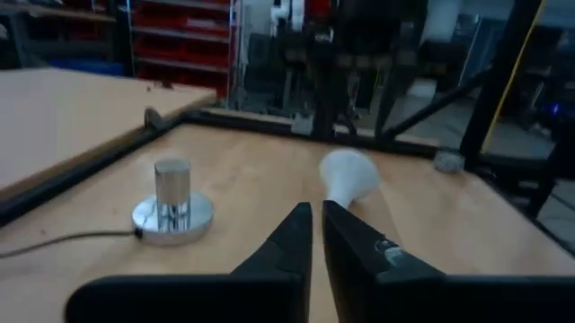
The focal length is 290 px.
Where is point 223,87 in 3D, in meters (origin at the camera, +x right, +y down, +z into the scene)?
(-0.817, -0.947, 3.549)

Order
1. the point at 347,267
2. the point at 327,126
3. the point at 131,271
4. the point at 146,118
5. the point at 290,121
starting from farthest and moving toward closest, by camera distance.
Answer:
the point at 290,121
the point at 327,126
the point at 146,118
the point at 131,271
the point at 347,267

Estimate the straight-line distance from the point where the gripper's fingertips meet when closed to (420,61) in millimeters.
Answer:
243

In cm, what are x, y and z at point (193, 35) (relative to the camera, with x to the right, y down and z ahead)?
(-109.0, -146.5, 326.7)

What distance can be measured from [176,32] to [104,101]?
9.384ft

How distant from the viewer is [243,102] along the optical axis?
148.25 inches

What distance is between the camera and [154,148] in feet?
1.871

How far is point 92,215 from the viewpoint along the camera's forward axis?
359 mm

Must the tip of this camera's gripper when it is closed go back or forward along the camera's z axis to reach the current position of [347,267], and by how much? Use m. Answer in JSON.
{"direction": "back", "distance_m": 0.034}

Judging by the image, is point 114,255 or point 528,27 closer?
point 114,255

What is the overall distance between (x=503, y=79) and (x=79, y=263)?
80.8 cm

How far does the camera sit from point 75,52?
3.206 metres

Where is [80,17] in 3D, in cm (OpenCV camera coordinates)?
(-223.7, -157.5, 306.8)

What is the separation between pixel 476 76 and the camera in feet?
2.127

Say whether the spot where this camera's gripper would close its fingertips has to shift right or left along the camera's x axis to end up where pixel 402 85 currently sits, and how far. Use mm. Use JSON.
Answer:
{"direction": "right", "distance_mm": 102}

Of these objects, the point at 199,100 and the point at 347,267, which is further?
the point at 199,100

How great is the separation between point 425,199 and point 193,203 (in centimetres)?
39.5

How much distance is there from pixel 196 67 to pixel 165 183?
3.434 m

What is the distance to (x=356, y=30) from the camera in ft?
0.943

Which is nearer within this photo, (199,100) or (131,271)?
(131,271)

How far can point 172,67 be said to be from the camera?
137.17 inches

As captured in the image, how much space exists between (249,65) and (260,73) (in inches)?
6.77

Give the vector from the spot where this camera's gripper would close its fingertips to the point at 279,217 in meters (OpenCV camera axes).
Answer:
(-0.025, 0.055, 0.299)

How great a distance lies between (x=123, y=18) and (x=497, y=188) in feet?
13.157

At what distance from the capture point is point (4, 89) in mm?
810

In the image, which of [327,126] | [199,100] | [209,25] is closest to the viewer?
[327,126]

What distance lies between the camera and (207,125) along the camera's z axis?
0.747 metres
